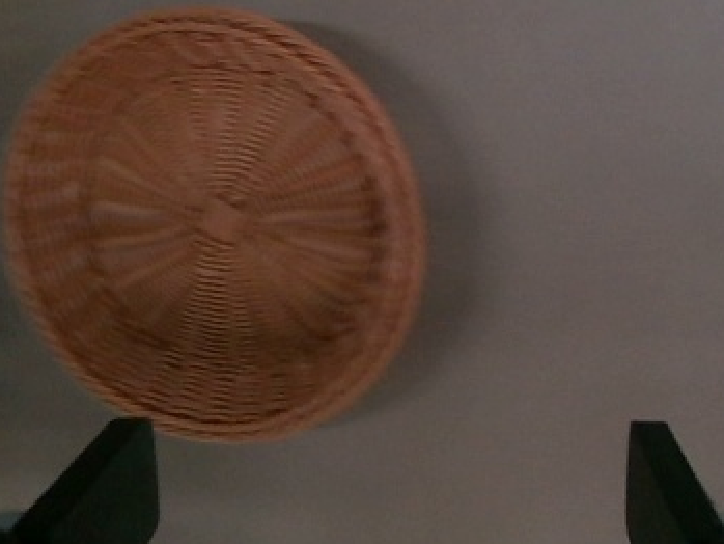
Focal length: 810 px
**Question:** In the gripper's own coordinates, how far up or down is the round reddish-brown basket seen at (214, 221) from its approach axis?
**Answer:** Move the gripper 4.7 cm down.

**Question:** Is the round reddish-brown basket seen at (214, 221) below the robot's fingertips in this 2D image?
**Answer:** No.

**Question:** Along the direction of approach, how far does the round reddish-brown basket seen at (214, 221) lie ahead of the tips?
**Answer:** It's 40.3 cm.

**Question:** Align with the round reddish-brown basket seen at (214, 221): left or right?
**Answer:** The round reddish-brown basket seen at (214, 221)? left.

